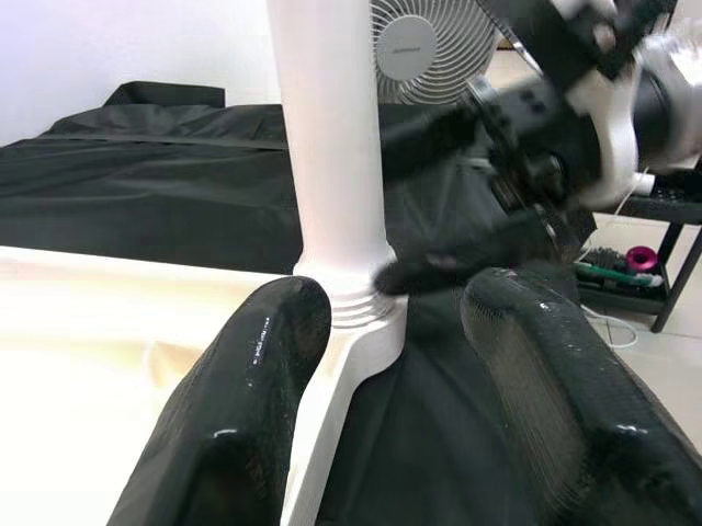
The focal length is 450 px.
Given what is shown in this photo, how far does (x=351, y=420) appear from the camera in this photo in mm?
207

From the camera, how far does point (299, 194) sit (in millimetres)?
200

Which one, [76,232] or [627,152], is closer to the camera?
[627,152]

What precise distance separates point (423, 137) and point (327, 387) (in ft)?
0.42

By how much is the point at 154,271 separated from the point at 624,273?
1.10 meters

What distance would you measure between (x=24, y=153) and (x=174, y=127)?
0.498 ft

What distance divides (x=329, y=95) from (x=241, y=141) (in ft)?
1.08

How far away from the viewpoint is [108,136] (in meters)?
0.50

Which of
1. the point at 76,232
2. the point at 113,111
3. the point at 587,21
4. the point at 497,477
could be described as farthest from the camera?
the point at 113,111

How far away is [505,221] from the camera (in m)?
0.19

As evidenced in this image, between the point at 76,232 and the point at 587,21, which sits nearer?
the point at 587,21

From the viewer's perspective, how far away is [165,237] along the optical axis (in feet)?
1.07

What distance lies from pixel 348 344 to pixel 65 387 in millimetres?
136

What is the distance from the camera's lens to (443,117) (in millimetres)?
218

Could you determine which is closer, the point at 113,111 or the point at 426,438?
the point at 426,438

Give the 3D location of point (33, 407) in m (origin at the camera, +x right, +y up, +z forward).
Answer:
(-0.146, -0.068, 0.204)

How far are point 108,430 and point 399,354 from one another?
139mm

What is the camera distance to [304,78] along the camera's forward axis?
0.17 meters

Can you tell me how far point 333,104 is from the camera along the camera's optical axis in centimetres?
17.4

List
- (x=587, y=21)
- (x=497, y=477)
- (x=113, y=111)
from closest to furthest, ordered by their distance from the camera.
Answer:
(x=587, y=21)
(x=497, y=477)
(x=113, y=111)

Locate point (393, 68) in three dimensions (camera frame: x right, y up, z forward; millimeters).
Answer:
(50, 230, 537)

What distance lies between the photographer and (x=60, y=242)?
326 mm

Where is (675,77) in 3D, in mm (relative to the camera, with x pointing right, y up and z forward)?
(133, 75, 183)
